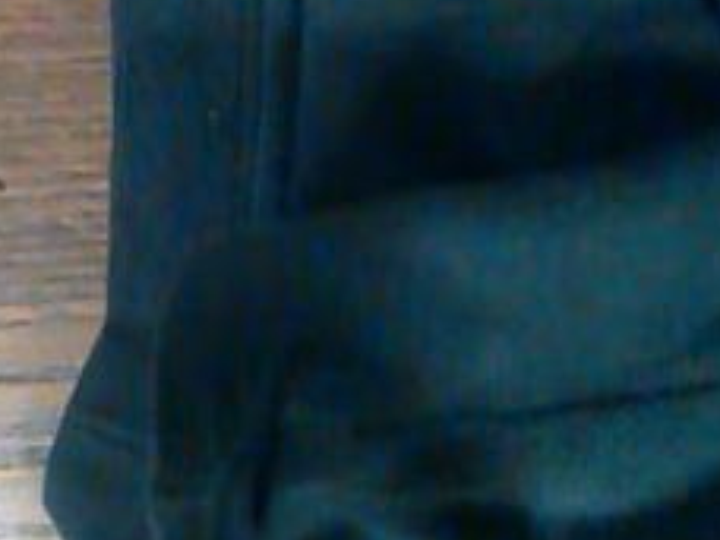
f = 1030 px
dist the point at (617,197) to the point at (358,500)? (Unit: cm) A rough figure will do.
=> About 5cm
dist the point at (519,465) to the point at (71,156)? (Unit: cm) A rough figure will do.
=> About 7cm
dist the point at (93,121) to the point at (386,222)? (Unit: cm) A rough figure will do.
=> About 4cm
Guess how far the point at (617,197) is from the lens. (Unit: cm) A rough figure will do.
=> About 13cm
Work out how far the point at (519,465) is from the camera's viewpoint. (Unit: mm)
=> About 132mm
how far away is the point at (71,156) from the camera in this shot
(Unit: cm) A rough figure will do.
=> About 13cm
